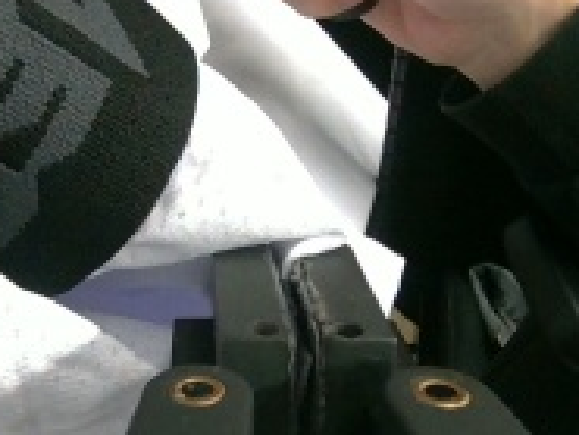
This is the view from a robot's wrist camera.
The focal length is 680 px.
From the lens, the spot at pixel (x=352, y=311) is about 0.09 meters away.
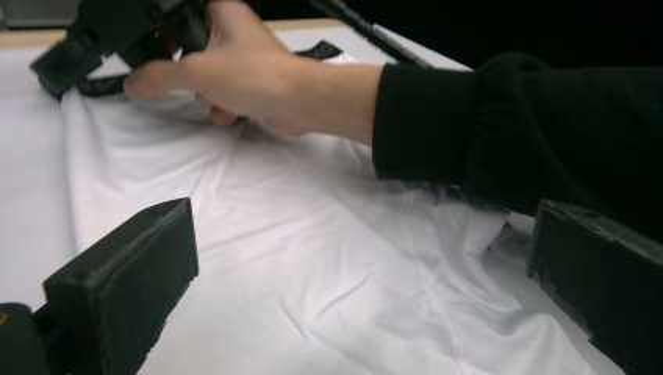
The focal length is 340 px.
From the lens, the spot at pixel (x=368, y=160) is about 0.27 meters away.
